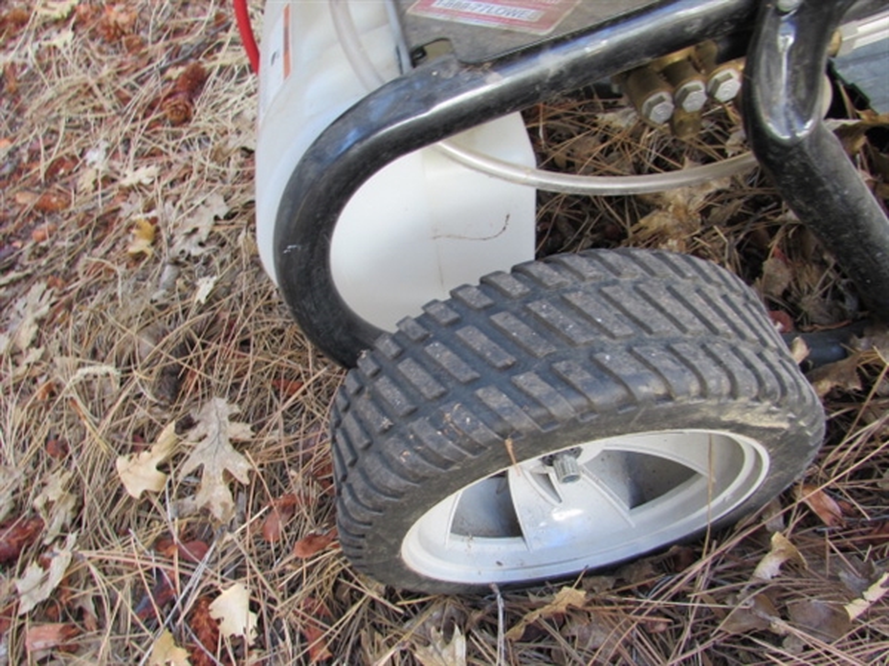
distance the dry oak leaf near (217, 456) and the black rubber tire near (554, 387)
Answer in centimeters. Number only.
30.7
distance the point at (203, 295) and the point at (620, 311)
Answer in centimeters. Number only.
39.1
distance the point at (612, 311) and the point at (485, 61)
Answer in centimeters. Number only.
12.8
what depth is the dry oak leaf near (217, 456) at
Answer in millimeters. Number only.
772
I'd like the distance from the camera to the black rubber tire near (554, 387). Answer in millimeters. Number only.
542
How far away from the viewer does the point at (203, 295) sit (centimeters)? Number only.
85.4
